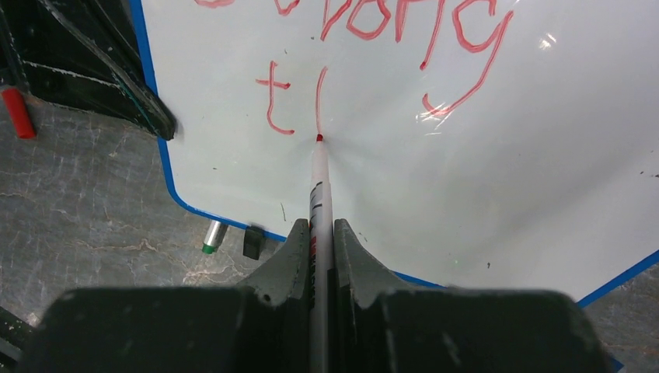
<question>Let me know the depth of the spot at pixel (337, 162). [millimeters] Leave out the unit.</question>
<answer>196</answer>
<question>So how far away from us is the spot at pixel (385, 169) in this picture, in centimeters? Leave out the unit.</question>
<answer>19.1</answer>
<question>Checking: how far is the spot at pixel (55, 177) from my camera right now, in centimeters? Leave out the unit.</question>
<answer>29.1</answer>
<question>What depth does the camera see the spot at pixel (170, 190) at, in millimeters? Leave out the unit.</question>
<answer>247</answer>
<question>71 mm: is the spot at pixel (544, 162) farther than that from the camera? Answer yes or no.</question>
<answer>Yes.</answer>
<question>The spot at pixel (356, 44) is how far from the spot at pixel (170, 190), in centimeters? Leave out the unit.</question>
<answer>17.5</answer>
